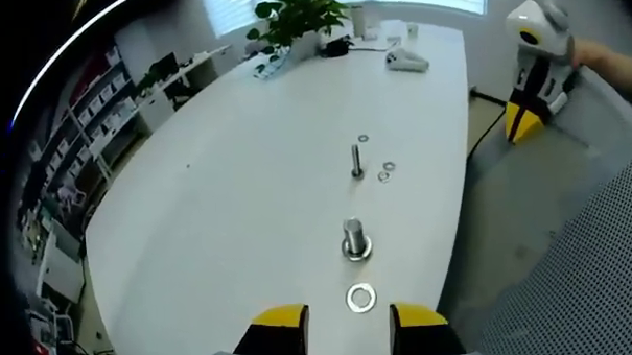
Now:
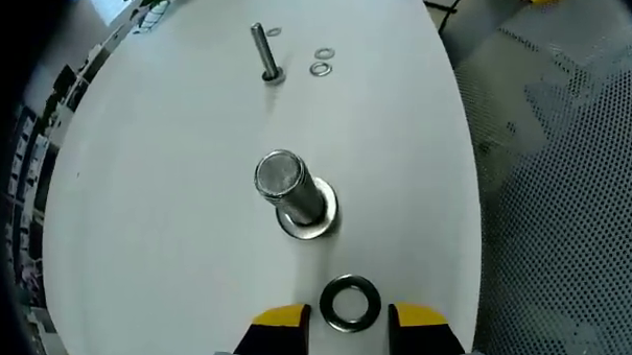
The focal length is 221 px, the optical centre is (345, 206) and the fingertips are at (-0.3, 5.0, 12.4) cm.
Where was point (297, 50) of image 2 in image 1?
[374, 158]
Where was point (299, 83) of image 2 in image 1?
[371, 182]
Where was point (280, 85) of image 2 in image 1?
[360, 180]
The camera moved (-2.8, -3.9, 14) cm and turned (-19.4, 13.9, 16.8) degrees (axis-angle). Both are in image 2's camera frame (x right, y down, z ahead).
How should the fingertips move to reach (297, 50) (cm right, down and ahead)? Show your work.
In image 1: (374, 158)
Lens distortion: too large to triangulate
Estimated depth ≈ 17.7 cm
Right of the camera ≈ -4.8 cm
Down from the camera ≈ -15.7 cm
From the fingertips = (right, down, depth) − fingertips = (-4.8, -15.7, 17.7) − (-0.3, 5.0, 12.4) = (-4.5, -20.7, 5.3) cm
If I closed now, would that point be between the fingertips? no
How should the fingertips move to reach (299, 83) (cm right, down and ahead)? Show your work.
In image 1: (371, 182)
Lens distortion: too large to triangulate
Estimated depth ≈ 16.5 cm
Right of the camera ≈ -3.9 cm
Down from the camera ≈ -10.6 cm
From the fingertips = (right, down, depth) − fingertips = (-3.9, -10.6, 16.5) − (-0.3, 5.0, 12.4) = (-3.6, -15.6, 4.1) cm
If I closed now, would that point be between the fingertips? no
